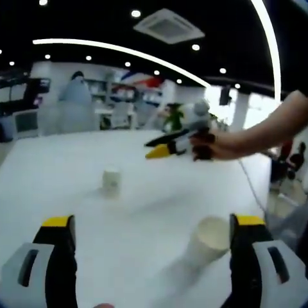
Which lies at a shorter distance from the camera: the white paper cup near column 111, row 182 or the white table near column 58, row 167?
It's the white paper cup.
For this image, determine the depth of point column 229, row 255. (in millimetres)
Looks like 214 millimetres.
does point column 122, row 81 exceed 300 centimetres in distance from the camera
yes
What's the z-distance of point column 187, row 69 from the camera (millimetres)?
It's roughly 4415 millimetres from the lens.
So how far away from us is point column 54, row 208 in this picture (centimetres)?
It's about 26.0 centimetres away.
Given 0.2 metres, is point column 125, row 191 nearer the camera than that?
no
